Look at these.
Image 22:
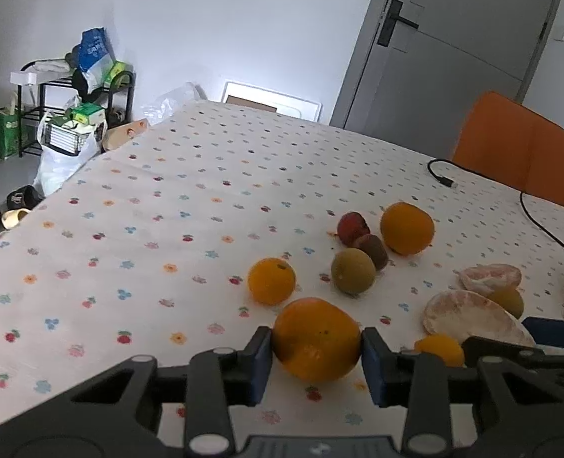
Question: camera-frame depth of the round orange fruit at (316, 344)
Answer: 134 mm

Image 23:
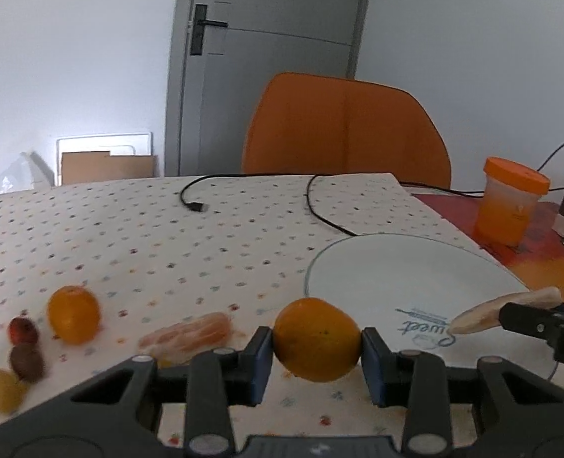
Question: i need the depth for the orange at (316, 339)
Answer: 134 mm

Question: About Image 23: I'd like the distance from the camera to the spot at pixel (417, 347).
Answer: 255 mm

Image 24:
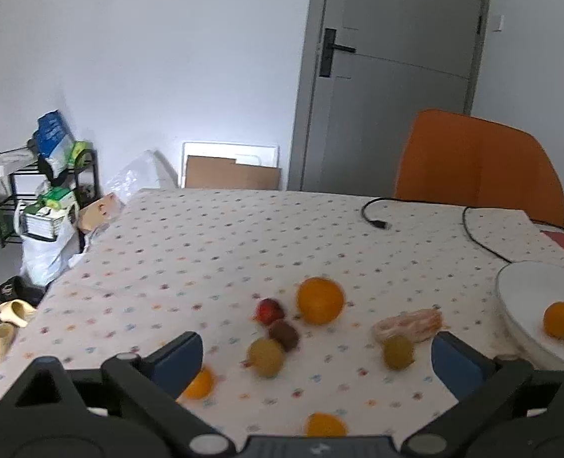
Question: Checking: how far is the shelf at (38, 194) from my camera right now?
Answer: 1559 mm

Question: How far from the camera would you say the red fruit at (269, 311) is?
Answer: 297 mm

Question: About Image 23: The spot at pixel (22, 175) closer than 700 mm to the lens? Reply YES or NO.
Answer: NO

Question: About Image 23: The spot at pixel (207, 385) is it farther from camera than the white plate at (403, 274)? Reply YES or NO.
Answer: NO

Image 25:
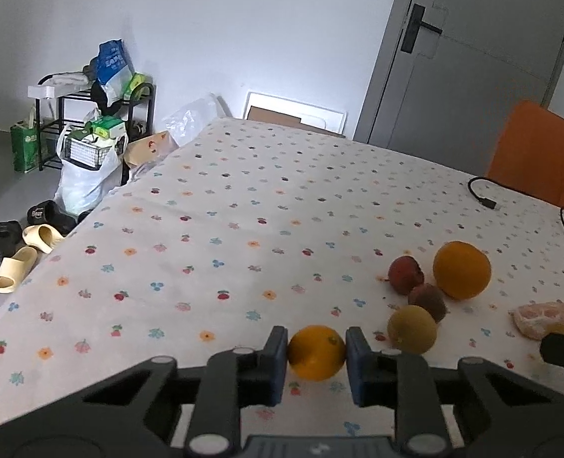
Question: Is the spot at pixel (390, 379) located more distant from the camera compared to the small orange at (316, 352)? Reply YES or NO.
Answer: NO

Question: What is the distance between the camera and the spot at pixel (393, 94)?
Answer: 1544 mm

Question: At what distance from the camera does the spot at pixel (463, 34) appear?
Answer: 1353 mm

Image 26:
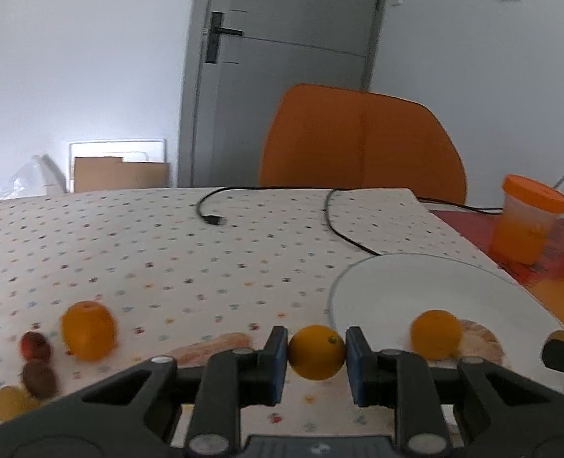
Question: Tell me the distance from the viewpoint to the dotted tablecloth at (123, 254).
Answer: 349 mm

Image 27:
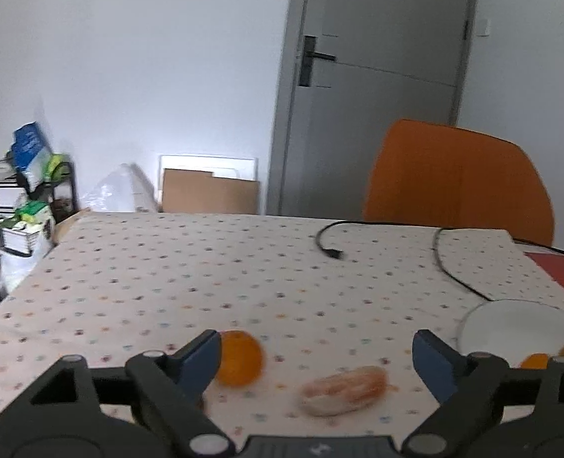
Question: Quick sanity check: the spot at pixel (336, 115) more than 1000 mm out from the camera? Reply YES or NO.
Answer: YES

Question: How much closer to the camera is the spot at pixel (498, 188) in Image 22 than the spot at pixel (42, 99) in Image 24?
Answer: 1034 mm

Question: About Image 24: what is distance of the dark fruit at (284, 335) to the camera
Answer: 274 mm

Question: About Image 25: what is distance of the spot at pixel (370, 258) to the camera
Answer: 262 mm

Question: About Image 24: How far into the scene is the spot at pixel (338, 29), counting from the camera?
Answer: 1512 mm

